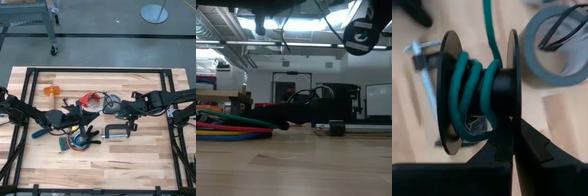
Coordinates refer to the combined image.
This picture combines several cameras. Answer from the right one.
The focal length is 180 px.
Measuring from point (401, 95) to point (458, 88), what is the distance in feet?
0.705

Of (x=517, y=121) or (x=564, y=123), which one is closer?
(x=517, y=121)

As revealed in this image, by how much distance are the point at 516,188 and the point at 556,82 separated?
187 millimetres

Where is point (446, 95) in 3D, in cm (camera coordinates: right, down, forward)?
(-2.4, -0.2, 10.2)

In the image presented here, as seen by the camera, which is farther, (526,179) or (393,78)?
(393,78)

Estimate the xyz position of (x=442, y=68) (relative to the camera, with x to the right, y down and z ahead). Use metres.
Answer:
(-0.026, -0.016, 0.100)

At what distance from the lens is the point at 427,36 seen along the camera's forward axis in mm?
288

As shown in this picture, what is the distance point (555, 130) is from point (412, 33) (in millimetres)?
280

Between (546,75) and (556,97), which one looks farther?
(556,97)

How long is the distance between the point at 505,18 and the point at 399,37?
17.0 cm

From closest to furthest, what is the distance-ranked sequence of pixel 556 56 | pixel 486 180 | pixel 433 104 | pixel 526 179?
pixel 486 180, pixel 526 179, pixel 433 104, pixel 556 56

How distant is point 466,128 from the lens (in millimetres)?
108

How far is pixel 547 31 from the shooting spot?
0.762ft

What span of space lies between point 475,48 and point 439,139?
0.509 ft

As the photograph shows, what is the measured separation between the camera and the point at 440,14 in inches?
11.41

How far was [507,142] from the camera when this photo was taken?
0.242 feet

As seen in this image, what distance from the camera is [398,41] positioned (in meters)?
0.284

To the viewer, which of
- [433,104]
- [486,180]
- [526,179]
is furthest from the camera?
[433,104]

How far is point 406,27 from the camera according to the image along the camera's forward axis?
0.935ft

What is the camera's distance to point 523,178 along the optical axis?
0.266 feet

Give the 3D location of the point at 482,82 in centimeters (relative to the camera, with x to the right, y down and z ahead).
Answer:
(-0.5, -0.9, 10.8)

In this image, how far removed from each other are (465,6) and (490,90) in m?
0.242

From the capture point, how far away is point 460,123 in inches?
4.06
